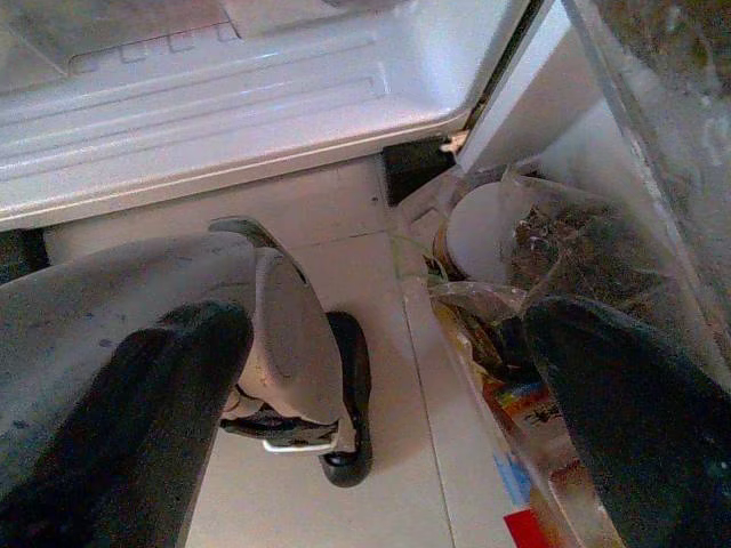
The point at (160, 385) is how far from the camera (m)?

It's roughly 0.068 metres from the lens.

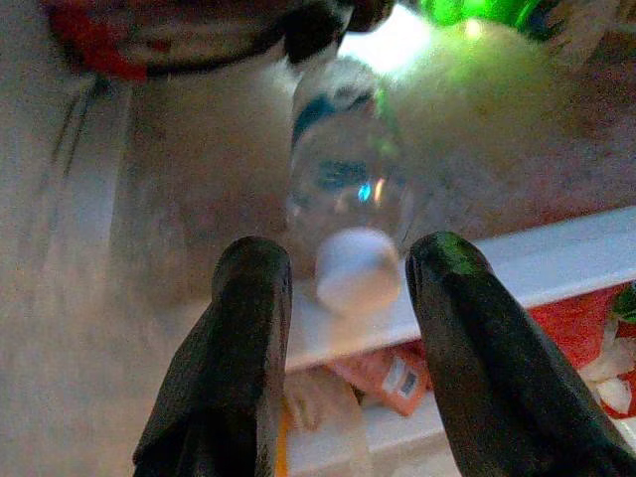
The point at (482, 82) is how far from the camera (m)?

It's roughly 0.302 metres from the lens.

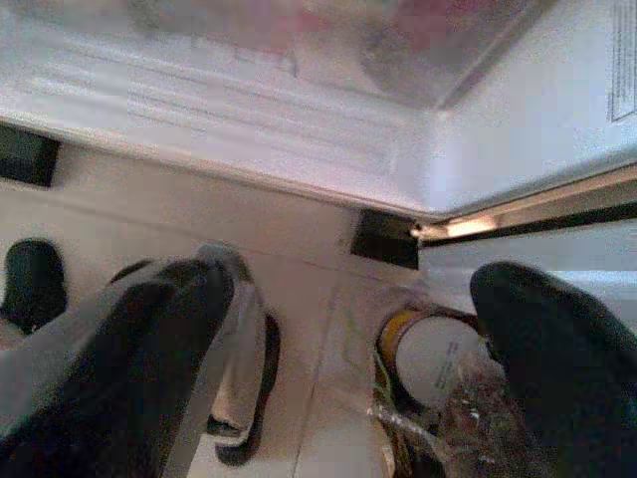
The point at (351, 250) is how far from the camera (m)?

It's roughly 0.552 metres from the lens.

